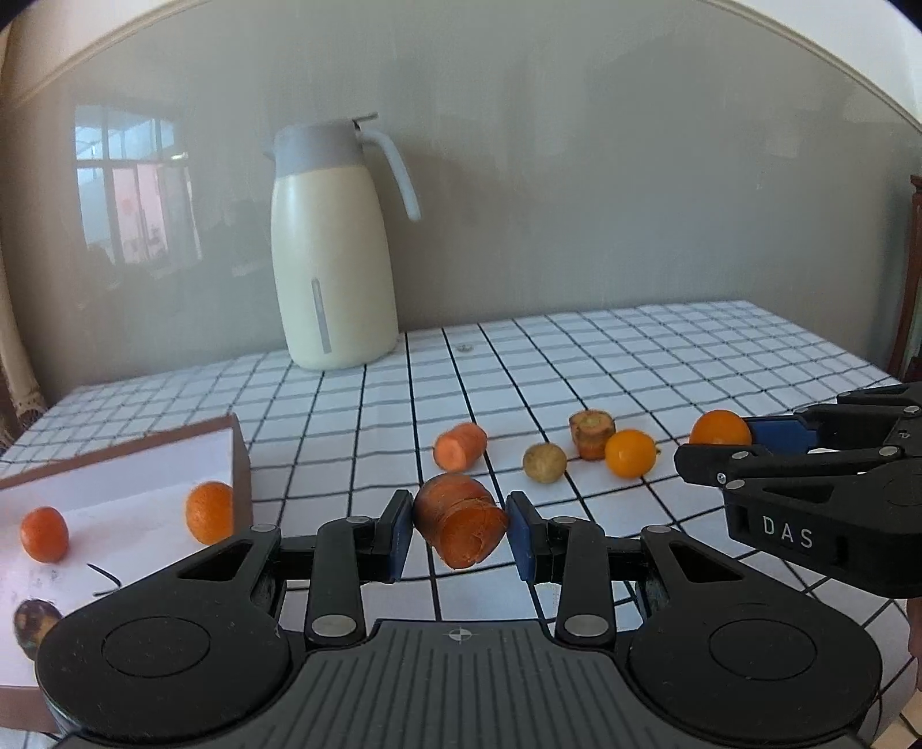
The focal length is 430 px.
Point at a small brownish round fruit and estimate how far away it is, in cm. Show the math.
Pixel: (543, 462)
Edges: (522, 463), (567, 463)
Size in the image = 567 - 522 = 45 px
Physical size ≈ 2.8 cm
Distance = focal length × physical size / size in the image = 430 × 2.8 / 45 = 26.8 cm
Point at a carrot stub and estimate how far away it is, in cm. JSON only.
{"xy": [592, 432], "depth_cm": 27.7}
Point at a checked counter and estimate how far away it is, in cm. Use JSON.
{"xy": [662, 369], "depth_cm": 40.1}
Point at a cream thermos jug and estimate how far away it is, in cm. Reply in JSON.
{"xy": [331, 242], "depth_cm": 39.4}
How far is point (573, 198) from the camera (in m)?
0.518
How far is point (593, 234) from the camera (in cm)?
54.4
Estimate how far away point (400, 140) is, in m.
0.458
